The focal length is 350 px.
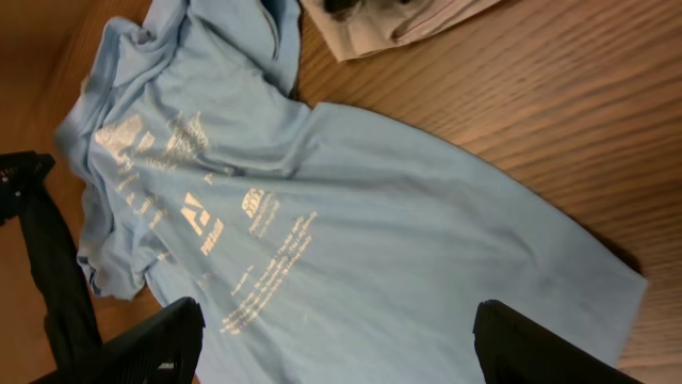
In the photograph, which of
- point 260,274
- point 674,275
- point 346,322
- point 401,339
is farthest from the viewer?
point 260,274

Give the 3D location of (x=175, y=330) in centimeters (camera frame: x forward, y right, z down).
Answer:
(8.0, -3.8, 3.2)

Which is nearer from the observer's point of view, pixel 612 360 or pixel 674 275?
pixel 674 275

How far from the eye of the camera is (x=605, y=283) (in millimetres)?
205

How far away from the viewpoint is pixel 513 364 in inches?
3.02

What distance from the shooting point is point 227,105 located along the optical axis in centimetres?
34.7

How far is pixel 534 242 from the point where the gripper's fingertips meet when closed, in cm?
18.0

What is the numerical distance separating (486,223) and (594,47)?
0.119 metres

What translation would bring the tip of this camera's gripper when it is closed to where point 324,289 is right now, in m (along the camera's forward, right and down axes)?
(0.228, -0.012, 0.058)

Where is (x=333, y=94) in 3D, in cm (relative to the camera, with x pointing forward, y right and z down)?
(28.2, -0.4, -7.8)

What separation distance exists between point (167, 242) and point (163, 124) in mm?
154

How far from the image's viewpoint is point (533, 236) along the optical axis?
0.221 metres

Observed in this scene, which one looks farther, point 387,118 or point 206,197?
point 206,197

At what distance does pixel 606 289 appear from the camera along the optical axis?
205 millimetres

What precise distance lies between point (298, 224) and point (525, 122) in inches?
8.05

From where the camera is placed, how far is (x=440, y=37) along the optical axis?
230 mm

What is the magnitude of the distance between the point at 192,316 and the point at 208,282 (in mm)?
361

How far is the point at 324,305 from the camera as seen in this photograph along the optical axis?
0.326m

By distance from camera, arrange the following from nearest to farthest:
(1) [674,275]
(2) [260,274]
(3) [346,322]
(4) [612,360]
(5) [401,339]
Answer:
(1) [674,275] < (4) [612,360] < (5) [401,339] < (3) [346,322] < (2) [260,274]

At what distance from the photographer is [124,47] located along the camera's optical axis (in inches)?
16.20

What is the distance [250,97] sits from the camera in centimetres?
32.9

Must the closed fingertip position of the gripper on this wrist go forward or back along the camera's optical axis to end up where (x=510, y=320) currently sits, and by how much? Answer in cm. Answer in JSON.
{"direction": "back", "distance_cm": 1.7}

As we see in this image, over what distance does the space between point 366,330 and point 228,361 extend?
218 millimetres

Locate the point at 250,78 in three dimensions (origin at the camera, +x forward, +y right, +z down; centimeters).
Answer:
(32.5, -8.2, -10.6)

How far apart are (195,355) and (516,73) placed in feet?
0.728

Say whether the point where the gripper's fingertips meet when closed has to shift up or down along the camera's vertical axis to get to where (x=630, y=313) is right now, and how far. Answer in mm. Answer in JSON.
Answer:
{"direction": "down", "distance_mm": 37}
